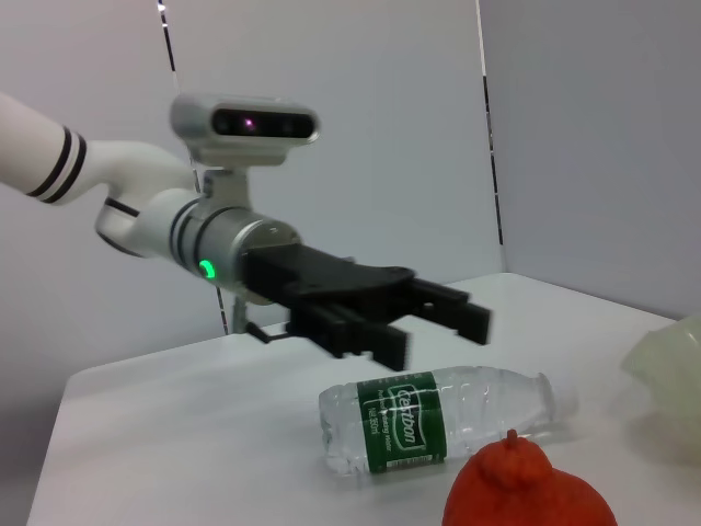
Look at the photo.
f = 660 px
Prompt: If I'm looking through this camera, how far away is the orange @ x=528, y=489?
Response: About 30.0 cm.

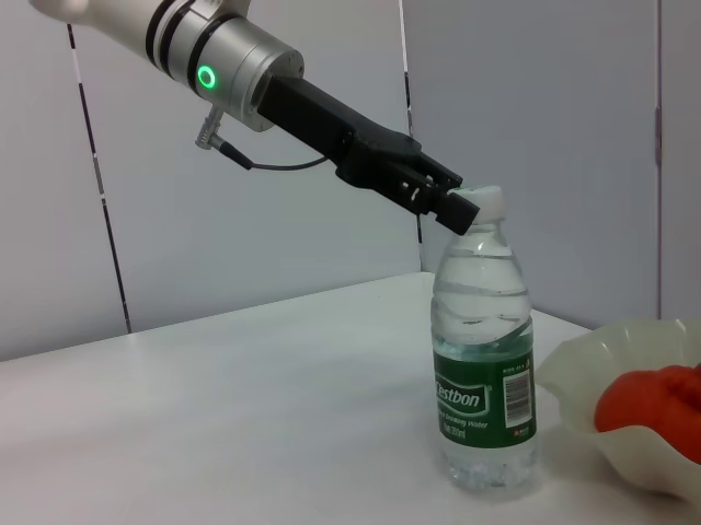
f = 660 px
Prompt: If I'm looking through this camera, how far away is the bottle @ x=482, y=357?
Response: About 37.1 cm.

